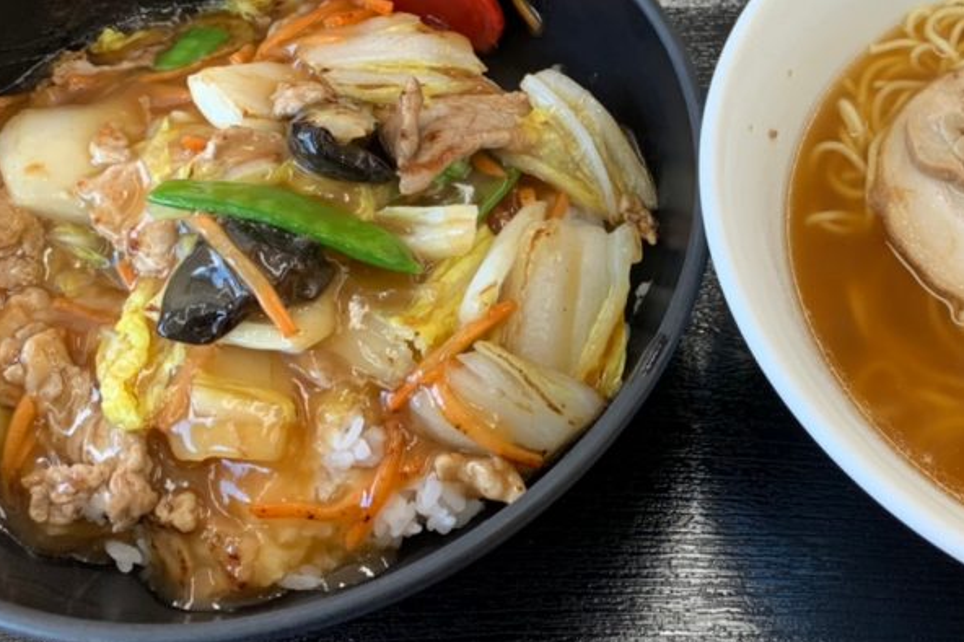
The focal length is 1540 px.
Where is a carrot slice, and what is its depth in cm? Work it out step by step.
Location: (450, 351)
Edge pixels: (388, 403), (510, 302)
Size in the image = √((510 - 388)² + (403 - 302)²) = 158 px
Actual size ≈ 3.6 cm
Distance = focal length × actual size / size in the image = 1540 × 3.6 / 158 = 35.1 cm
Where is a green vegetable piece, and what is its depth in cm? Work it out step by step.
Location: (290, 217)
Edge pixels: (163, 181), (420, 261)
Size in the image = √((420 - 163)² + (261 - 181)²) = 269 px
Actual size ≈ 6.2 cm
Distance = focal length × actual size / size in the image = 1540 × 6.2 / 269 = 35.5 cm
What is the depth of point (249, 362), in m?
0.353
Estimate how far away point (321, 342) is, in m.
0.358
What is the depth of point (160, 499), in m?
0.346
